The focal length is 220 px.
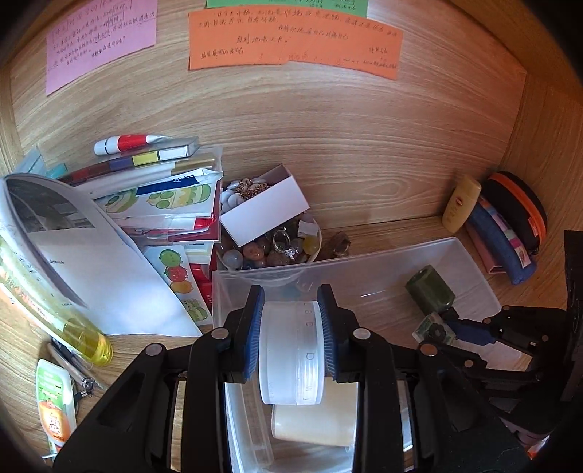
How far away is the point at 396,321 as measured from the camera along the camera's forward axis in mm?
213

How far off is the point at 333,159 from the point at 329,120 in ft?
0.154

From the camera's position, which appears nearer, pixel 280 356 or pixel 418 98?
pixel 280 356

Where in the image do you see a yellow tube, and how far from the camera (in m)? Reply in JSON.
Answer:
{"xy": [461, 204], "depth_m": 0.282}

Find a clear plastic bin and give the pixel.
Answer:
(364, 282)

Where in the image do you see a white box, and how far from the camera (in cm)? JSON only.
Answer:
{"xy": [266, 211], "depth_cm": 18.3}

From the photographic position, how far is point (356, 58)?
161mm

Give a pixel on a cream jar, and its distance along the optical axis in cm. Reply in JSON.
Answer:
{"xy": [313, 422], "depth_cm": 10.2}

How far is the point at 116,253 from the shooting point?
0.098 m

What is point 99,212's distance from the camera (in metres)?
0.077

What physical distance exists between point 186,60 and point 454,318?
1.193 ft

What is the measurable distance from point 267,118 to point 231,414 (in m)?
0.239

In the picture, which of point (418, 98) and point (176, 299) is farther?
point (418, 98)

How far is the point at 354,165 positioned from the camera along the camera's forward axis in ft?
0.830

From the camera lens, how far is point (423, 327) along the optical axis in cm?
15.1

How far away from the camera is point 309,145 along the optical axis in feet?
0.740

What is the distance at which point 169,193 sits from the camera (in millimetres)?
129

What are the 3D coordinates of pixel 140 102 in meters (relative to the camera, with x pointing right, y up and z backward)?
(-0.142, 0.125, -0.146)

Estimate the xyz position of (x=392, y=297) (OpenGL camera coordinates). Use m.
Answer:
(0.117, -0.073, -0.234)

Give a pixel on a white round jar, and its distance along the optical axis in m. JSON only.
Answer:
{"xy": [292, 349], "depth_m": 0.083}

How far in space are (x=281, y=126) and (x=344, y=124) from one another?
0.069 m
